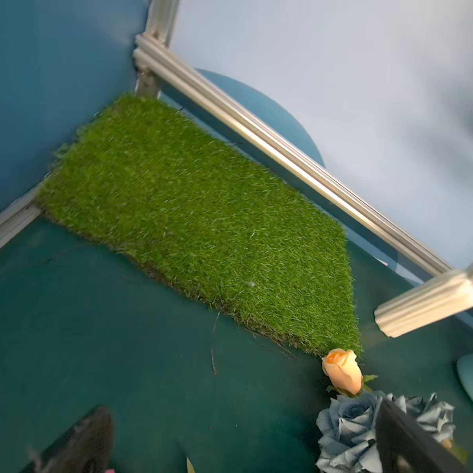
Looking down the gripper's axis, the fingertips are behind the peach bud by 0.17 m.
With respect to the gripper tips, the lateral displacement of the peach bud is 0.13 m right.
